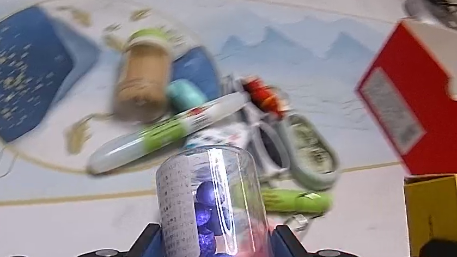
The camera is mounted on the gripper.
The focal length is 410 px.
right or left: where does the red box @ (453, 101) have to go to get to the grey-green oval case @ (314, 158)?
(A) left (B) right
Answer:
A
is the grey-green oval case @ (314, 158) down or up from the red box @ (453, 101) in the photo? select one
(A) down (B) up
Answer:
A
